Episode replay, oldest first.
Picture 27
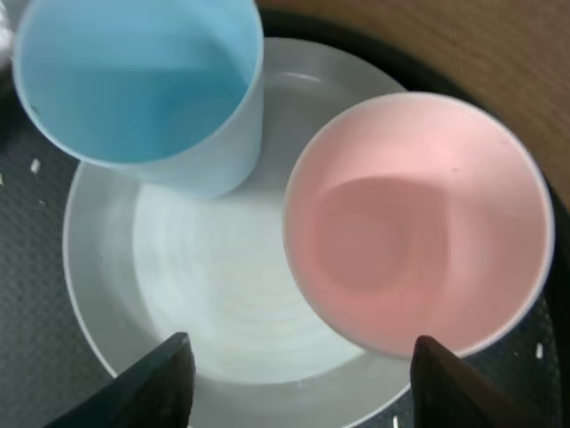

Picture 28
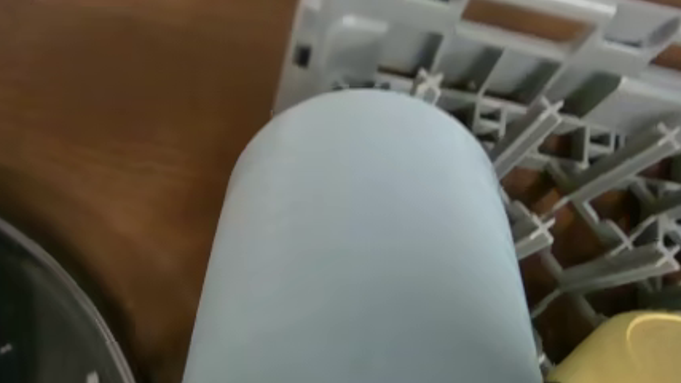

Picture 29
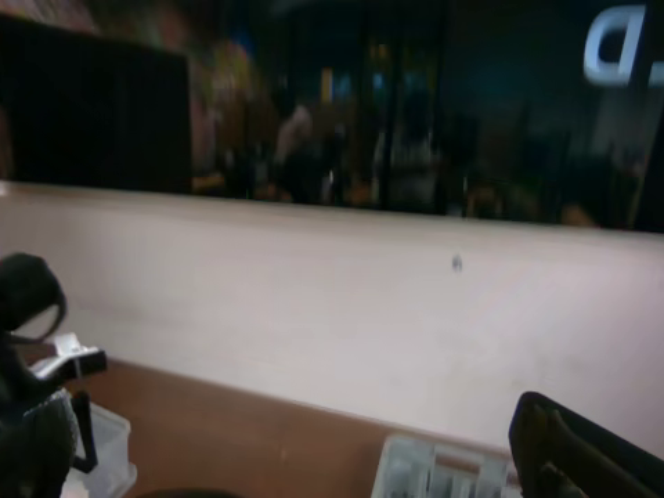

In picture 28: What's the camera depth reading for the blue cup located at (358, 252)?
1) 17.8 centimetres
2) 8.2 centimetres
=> 2) 8.2 centimetres
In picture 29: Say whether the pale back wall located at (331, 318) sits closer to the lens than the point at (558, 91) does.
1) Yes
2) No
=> 2) No
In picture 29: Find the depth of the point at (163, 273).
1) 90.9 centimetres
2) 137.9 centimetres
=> 1) 90.9 centimetres
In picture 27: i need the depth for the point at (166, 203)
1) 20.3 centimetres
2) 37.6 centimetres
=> 1) 20.3 centimetres
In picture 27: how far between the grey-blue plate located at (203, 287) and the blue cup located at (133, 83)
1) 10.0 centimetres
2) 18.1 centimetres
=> 1) 10.0 centimetres
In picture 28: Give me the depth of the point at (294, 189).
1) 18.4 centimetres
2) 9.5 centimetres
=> 2) 9.5 centimetres
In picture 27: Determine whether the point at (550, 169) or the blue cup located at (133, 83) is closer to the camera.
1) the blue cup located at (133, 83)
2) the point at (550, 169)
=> 1) the blue cup located at (133, 83)
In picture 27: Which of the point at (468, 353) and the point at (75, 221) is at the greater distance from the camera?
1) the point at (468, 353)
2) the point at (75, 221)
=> 2) the point at (75, 221)
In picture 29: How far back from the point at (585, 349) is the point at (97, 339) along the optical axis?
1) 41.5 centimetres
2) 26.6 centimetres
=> 2) 26.6 centimetres
